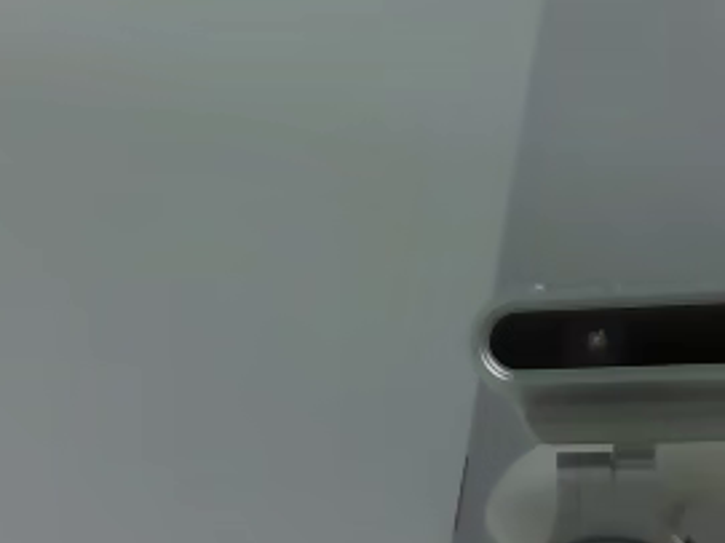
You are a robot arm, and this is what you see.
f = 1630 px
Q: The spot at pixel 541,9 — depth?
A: About 33.4 in
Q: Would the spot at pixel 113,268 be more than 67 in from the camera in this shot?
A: No
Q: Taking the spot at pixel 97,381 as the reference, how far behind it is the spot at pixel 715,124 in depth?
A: About 21.9 in
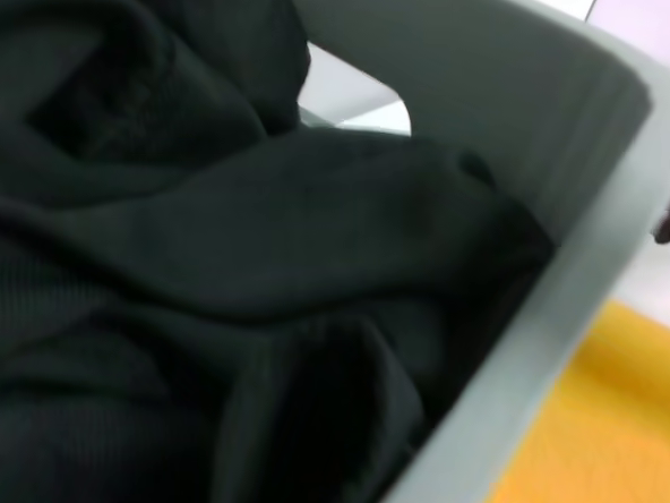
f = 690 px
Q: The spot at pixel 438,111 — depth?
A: About 7.7 in
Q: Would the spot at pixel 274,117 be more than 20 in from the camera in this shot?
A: No
